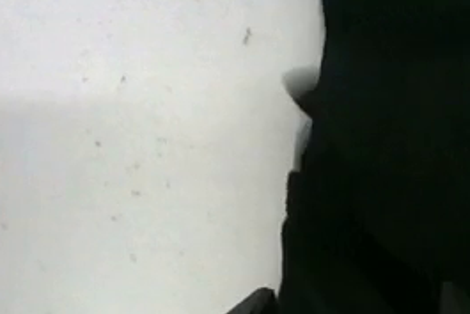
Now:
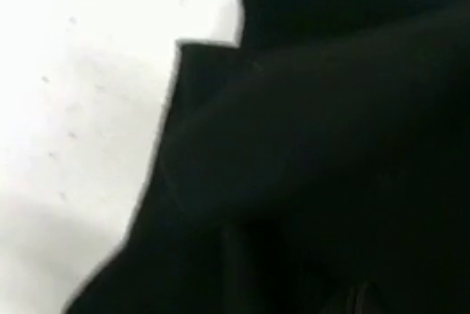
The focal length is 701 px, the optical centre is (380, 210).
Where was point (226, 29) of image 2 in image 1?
[298, 56]
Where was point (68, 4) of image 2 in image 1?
[116, 64]
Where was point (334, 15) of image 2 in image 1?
[427, 19]
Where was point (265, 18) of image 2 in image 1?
[351, 39]
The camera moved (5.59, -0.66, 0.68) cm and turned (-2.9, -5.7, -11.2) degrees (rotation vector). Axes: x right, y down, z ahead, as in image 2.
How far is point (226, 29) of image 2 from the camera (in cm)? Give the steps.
Match in image 1: (298, 56)
Lens distortion: small
Corrected for the turn = (298, 56) rotated by (2.9, 5.7, 11.2) degrees = (402, 13)
Shift in x = 402 − 226 = 176 px
Pixels from centre = 402 − 380 = 22 px
Depth = (focal length × move right − pixels from centre × move ahead) ÷ shift = (701 × 5.59 − 22 × 0.68) ÷ 176 = (3918.59 − 14.96) ÷ 176 = 3903.63 ÷ 176 = 22.2 cm
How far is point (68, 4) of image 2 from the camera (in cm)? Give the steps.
Match in image 1: (116, 64)
Lens distortion: small
Corrected for the turn = (116, 64) rotated by (2.9, 5.7, 11.2) degrees = (225, -10)
Shift in x = 225 − 68 = 157 px
Pixels from centre = 225 − 380 = -155 px
Depth = (focal length × move right − pixels from centre × move ahead) ÷ shift = (701 × 5.59 − (-155) × 0.68) ÷ 157 = (3918.59 − (-105.4)) ÷ 157 = 4023.99 ÷ 157 = 25.6 cm
